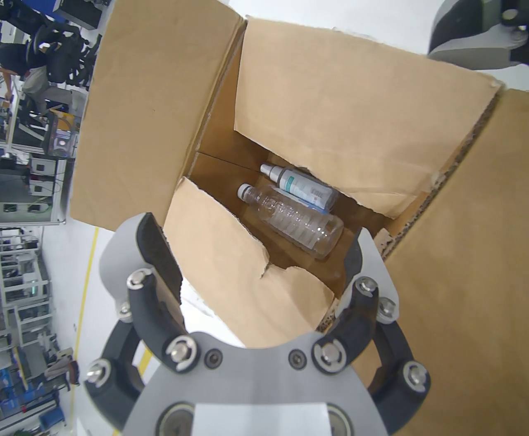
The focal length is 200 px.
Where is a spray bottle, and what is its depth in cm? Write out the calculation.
Position in the image: (301, 188)
Edge pixels: (291, 195), (303, 173)
Span in pixels = sqrt((303 - 291)**2 + (195 - 173)**2) = 25 px
True span ~ 4.0 cm
Distance = focal length * true span / span in pixels = 200 * 4.0 / 25 = 32.0 cm
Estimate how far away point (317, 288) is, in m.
0.178
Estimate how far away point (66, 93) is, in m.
2.314
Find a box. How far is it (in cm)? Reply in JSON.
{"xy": [331, 103], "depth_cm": 18.0}
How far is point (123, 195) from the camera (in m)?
0.256
